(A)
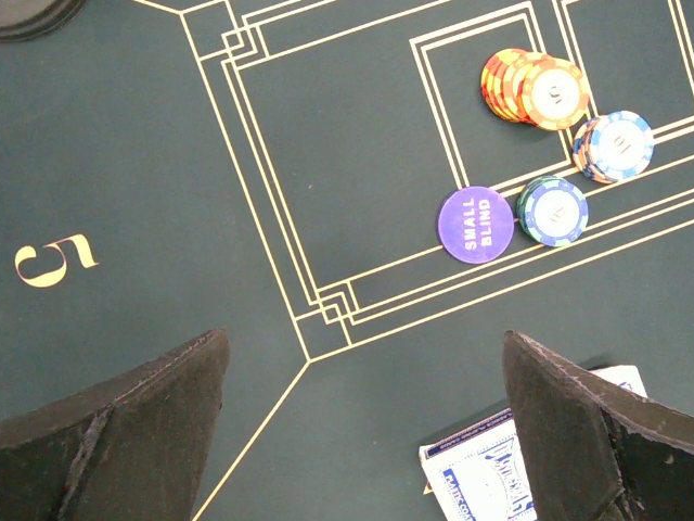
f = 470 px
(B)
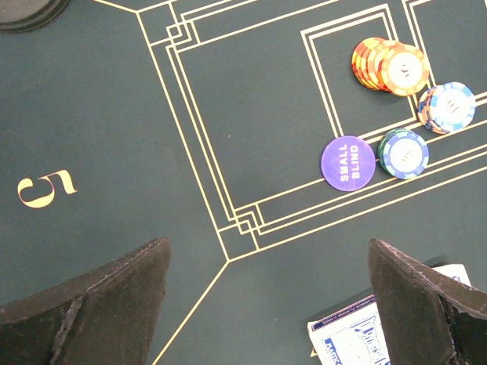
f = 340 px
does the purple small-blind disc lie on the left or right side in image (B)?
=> Right.
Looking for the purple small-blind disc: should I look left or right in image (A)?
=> Right.
